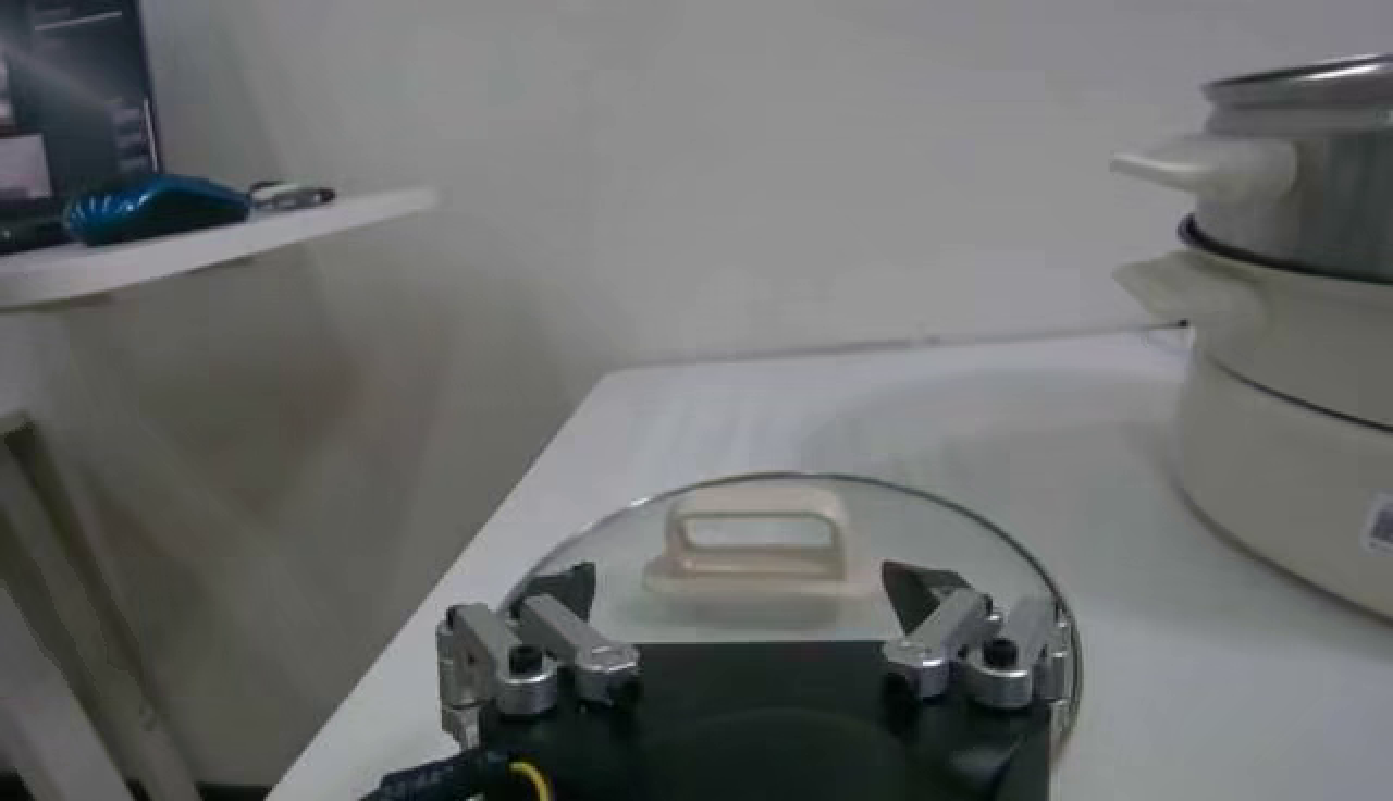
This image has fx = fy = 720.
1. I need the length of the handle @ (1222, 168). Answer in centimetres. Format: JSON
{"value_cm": 8.0}
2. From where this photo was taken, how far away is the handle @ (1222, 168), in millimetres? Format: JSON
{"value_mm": 297}
